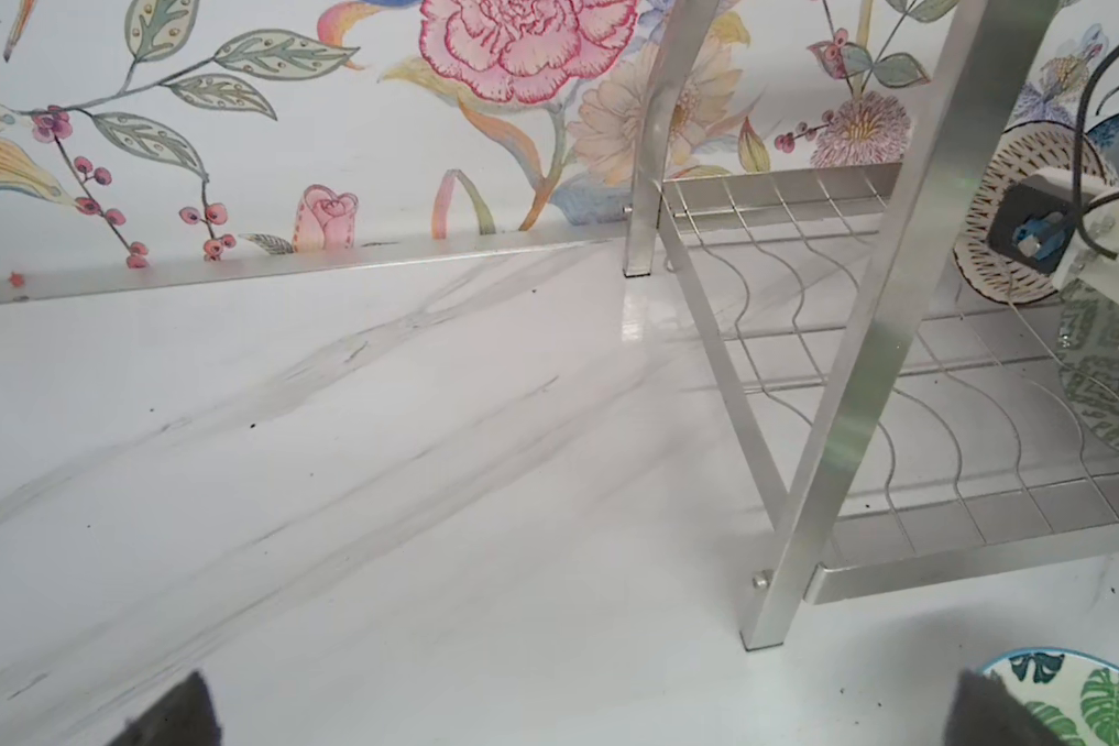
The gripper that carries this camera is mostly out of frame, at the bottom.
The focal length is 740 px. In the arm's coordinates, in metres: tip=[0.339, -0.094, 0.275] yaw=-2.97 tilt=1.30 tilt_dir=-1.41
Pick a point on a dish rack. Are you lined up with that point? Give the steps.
Dish rack: at (928, 207)
Where the gripper would land if lowered straight down: below the picture
Offset right in the picture ≈ 0.098 m
Offset up in the picture ≈ 0.131 m
Picture right, in the arm's axes = (cos(yaw), sin(yaw)) = (cos(-2.97), sin(-2.97)) = (-0.985, -0.171)
Picture up, in the arm's axes = (-sin(yaw), cos(yaw)) = (0.171, -0.985)
Move = offset right · picture right + offset up · picture up = 0.098 · (-0.985, -0.171) + 0.131 · (0.171, -0.985) = (-0.074, -0.146) m
New position = tip + move = (0.339, -0.094) + (-0.074, -0.146) = (0.265, -0.240) m
Distance to move = √((-0.074)² + (-0.146)²) = 0.164 m
Lined up (within 0.02 m)? 0.164 ≥ 0.02, so no
